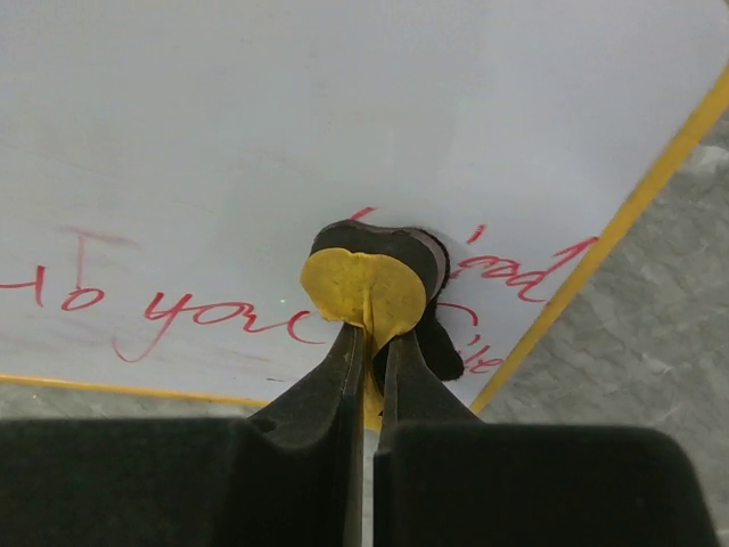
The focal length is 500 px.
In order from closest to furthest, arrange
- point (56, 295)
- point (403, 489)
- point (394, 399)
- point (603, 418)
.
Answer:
point (403, 489), point (394, 399), point (56, 295), point (603, 418)

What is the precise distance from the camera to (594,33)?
9.1cm

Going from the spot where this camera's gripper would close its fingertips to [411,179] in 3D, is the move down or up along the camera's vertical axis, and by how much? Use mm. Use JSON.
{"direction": "up", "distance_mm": 41}

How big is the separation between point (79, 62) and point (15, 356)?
0.142m

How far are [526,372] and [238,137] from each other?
184mm

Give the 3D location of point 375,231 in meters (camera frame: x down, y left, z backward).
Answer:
(-0.011, -0.003, -0.126)

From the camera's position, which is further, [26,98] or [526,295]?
[526,295]

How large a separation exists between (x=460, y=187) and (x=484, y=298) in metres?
0.040

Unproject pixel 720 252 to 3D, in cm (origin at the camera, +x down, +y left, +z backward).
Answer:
(-1.0, -17.4, -22.7)

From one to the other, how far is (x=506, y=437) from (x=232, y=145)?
105 millimetres

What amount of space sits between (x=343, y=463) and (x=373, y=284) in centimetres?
7.0

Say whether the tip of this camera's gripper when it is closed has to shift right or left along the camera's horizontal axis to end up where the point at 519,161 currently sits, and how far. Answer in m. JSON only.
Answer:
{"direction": "right", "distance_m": 0.031}

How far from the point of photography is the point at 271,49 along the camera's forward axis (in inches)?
4.05

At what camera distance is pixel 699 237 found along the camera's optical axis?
0.743ft

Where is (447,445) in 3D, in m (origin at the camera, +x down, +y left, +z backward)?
(0.011, -0.005, -0.032)

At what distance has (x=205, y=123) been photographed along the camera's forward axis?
0.385 feet

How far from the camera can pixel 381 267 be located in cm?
12.1

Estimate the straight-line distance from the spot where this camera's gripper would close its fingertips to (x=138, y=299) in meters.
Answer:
0.083

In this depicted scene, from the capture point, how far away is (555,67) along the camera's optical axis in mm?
96

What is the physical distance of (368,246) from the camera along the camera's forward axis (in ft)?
0.406

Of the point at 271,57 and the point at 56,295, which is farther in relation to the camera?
the point at 56,295

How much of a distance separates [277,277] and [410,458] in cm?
12.5

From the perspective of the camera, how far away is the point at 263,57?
0.342 feet

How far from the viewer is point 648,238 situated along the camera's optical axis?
0.746 ft

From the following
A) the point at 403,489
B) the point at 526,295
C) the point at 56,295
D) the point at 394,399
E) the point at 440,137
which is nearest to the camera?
the point at 403,489

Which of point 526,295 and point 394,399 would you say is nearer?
point 394,399

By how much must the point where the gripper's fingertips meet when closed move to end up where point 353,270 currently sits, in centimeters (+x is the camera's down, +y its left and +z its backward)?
(-1.9, 0.8, 2.6)
